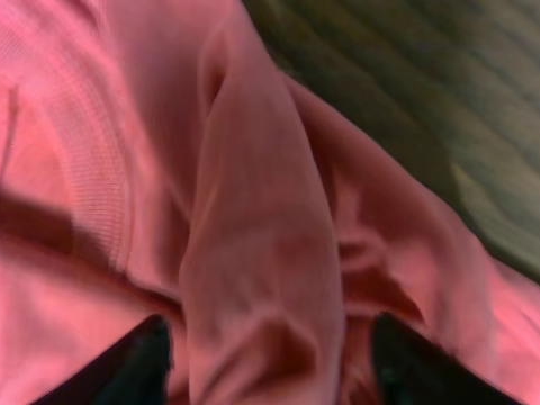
Test item: indicate whether the coral fabric seen at (145, 183) is located left or right of the gripper. Answer: left
Camera distance of the coral fabric seen at (145, 183)? (Unit: centimetres) No need to be exact. Number only. Answer: 11
What's the image-vertical offset of the coral fabric seen at (145, 183) from the gripper's line in the wrist camera? (Unit: centimetres) No need to be exact. Number only. Count up as positive. Answer: 3
